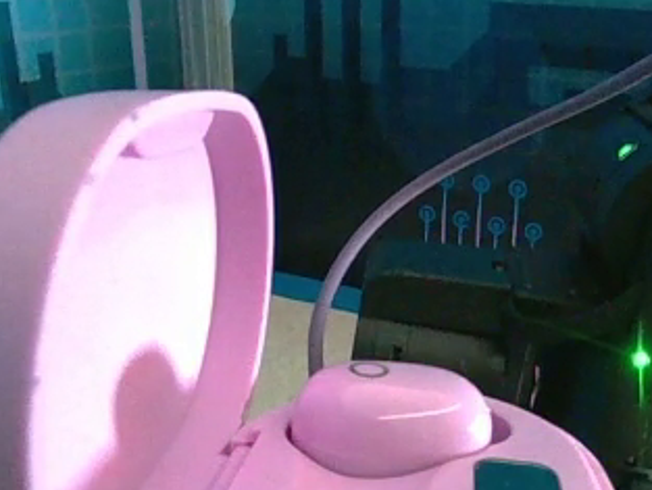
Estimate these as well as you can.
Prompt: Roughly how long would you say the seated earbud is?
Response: In the real world, the longest dimension of the seated earbud is about 2.0 centimeters.

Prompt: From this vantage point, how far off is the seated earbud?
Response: The range from the camera to the seated earbud is 8.0 centimeters.

